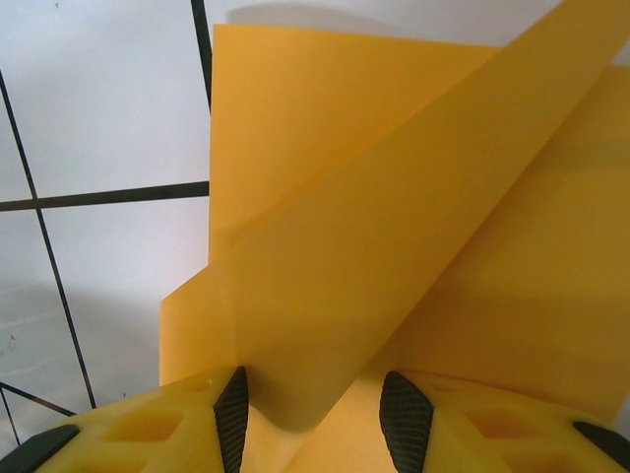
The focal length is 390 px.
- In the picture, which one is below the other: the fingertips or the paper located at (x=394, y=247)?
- the fingertips
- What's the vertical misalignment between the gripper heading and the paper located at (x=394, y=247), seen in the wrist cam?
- up 0.039 meters
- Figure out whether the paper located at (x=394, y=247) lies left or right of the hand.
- right
